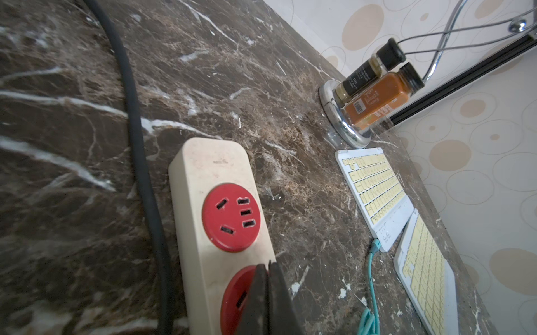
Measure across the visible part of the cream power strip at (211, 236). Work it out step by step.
Actual size ≈ 5.1 cm
Edge pixels: (177, 241), (267, 228)
Size in the image = √((267 - 177)² + (241 - 228)²) = 91 px
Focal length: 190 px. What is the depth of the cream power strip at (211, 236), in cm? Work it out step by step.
Distance = focal length · actual size / size in the image = 190 · 5.1 / 91 = 10.6 cm
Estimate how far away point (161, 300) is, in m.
0.095
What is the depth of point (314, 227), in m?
0.194
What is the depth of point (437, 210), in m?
0.648
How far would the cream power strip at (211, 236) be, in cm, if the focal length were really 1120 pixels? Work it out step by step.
Distance = focal length · actual size / size in the image = 1120 · 5.1 / 91 = 62.8 cm
